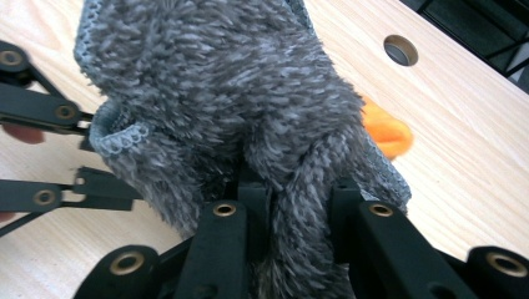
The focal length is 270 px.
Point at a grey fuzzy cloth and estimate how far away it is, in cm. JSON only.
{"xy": [218, 94], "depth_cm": 7.2}
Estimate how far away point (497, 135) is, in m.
0.330
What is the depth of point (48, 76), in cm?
23.1
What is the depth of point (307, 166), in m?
0.079
